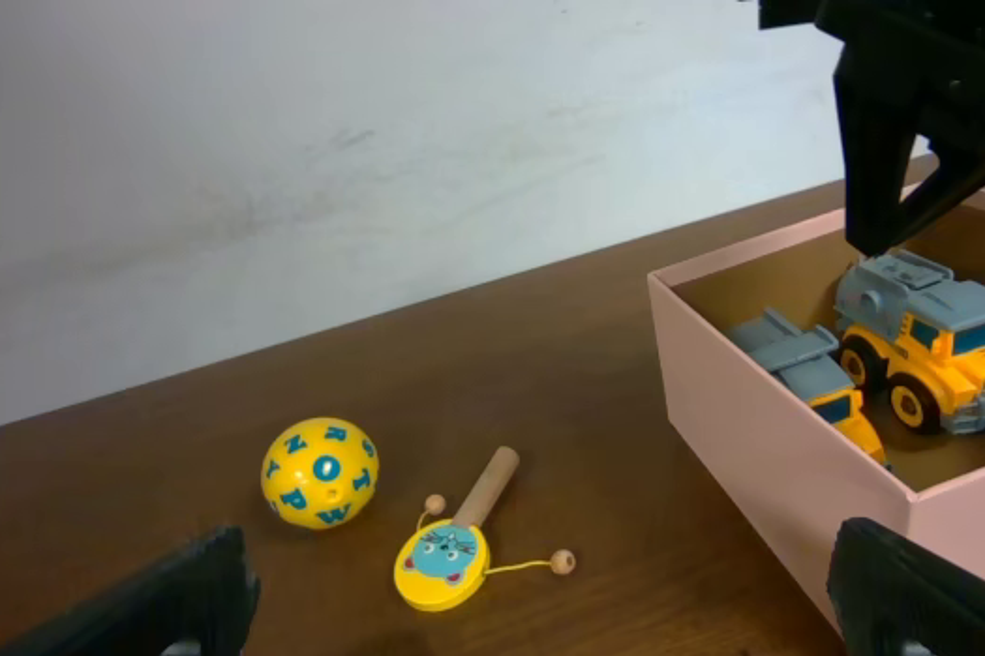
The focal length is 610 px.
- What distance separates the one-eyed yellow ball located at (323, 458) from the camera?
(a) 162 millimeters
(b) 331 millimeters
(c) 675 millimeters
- b
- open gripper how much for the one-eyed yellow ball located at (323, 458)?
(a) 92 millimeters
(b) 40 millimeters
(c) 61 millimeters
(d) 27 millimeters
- c
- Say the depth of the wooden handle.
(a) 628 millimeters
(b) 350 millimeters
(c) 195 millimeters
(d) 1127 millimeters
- b
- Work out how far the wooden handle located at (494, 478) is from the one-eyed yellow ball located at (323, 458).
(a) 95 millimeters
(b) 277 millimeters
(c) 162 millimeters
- a
